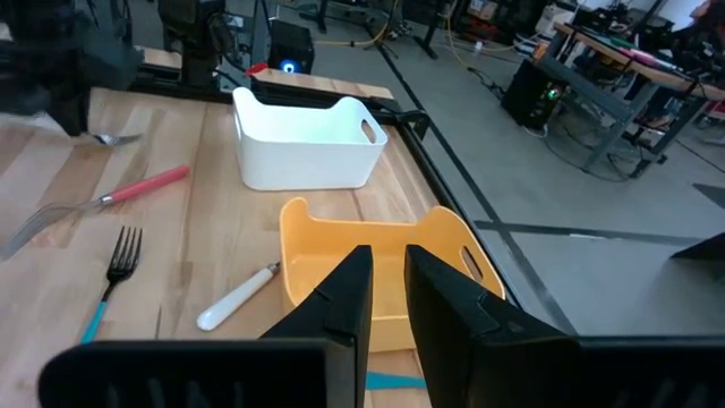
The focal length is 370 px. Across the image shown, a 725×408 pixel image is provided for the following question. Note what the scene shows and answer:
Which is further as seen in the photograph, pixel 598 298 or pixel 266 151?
pixel 598 298

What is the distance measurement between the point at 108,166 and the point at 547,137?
3.570 m

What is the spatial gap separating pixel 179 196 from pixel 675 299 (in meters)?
2.491

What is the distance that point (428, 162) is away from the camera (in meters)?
0.624

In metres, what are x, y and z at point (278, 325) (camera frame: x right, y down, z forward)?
(-0.014, 0.021, 0.061)

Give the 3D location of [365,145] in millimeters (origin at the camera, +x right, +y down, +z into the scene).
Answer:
(5, -73, 479)

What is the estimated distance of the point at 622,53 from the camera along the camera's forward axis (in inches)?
108.13

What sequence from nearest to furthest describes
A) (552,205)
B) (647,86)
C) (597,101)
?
(552,205) < (647,86) < (597,101)

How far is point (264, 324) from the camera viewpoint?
33.8 centimetres

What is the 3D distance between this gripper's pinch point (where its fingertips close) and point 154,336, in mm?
282

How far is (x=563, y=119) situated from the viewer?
3.520 metres

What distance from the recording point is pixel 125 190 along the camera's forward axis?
40.0 cm

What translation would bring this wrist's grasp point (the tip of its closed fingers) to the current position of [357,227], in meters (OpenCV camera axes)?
(-0.015, 0.009, 0.298)

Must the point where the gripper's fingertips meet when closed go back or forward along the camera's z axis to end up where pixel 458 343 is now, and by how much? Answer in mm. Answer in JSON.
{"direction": "back", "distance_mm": 41}

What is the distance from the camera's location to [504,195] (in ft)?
7.725

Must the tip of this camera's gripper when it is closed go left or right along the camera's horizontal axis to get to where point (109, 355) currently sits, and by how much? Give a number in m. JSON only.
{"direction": "left", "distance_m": 0.034}

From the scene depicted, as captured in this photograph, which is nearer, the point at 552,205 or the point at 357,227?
the point at 357,227

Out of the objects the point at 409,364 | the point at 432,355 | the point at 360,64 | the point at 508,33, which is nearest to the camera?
the point at 432,355

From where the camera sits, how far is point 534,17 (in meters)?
5.342

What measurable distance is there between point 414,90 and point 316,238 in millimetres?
3265

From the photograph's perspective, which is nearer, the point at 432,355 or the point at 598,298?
the point at 432,355

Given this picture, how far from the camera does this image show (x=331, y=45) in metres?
3.855

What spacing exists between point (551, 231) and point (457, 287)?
7.741 ft

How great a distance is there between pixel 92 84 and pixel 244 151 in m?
0.171

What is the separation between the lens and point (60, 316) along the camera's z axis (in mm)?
295

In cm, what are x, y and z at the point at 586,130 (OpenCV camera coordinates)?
(211.2, -66.7, 343.7)

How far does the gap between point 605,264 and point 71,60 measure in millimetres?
2401
